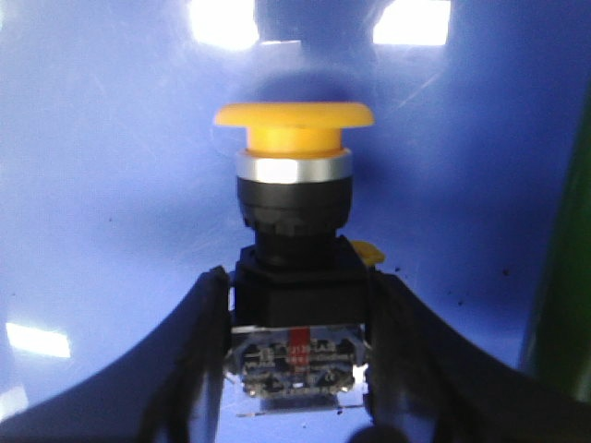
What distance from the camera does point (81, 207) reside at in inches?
6.24

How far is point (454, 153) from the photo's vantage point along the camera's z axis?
5.54 inches

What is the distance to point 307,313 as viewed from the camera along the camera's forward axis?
11.3cm

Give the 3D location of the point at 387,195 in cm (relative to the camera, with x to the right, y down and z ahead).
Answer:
(3.0, -0.2, 14.8)

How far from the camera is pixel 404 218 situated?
0.494ft

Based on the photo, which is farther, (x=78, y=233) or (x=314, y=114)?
(x=78, y=233)

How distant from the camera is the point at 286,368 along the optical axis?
118 mm

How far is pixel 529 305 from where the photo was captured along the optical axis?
161 millimetres

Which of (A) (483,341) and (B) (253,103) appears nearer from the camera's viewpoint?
(B) (253,103)

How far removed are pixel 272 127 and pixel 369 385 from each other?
0.071 metres

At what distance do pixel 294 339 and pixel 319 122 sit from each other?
2.17 inches

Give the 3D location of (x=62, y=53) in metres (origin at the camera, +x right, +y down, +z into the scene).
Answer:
(-0.071, -0.045, 0.139)

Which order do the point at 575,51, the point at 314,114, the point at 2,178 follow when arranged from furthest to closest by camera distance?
the point at 2,178 → the point at 575,51 → the point at 314,114

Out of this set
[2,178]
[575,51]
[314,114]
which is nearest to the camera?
[314,114]

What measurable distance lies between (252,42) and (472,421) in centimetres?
11.0

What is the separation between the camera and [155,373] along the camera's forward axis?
74mm

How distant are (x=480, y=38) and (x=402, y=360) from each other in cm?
9.0

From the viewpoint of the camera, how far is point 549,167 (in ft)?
0.461

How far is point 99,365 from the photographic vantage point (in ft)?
0.610

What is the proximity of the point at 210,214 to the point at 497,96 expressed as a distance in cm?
9.8

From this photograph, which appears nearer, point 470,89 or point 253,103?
point 253,103

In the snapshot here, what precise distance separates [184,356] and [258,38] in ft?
0.303

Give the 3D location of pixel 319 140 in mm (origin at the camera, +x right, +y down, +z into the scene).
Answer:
(5, -14, 109)
